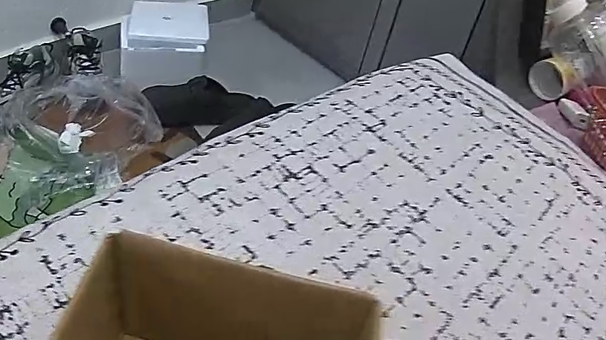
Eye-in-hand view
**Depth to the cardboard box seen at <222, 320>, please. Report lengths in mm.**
around 321 mm

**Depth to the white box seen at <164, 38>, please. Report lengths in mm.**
around 1218 mm

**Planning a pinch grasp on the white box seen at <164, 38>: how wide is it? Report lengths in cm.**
around 19.7 cm

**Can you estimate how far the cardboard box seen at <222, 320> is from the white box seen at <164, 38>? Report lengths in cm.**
around 102.9 cm

